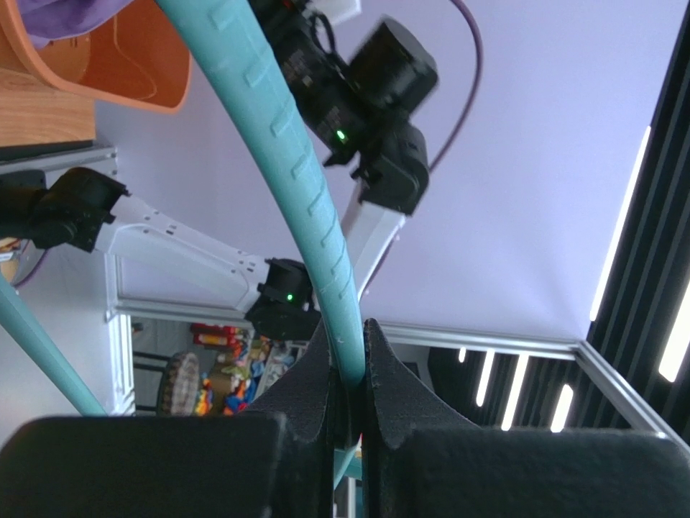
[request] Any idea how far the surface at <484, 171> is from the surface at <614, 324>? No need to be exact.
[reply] 2.4 m.
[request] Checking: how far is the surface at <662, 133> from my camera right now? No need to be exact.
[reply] 2.5 m.
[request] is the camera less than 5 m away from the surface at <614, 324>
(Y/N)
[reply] Y.
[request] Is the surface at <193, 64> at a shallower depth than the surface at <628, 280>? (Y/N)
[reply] Y.
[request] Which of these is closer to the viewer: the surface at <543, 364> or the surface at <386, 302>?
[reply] The surface at <386, 302>.
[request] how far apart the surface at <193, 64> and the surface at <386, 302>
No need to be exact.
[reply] 0.5 m.
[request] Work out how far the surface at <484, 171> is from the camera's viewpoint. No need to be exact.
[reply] 0.8 m.
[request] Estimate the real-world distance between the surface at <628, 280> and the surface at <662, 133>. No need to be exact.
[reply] 0.8 m.
